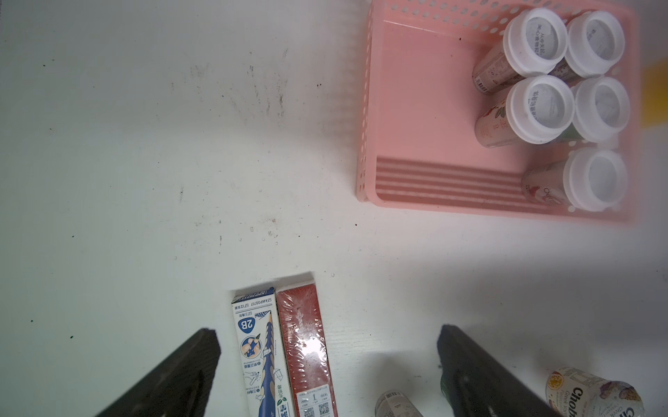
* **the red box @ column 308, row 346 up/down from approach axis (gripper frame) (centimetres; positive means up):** -17.1
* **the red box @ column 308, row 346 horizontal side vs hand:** left
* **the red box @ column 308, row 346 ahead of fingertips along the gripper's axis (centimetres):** 11.0
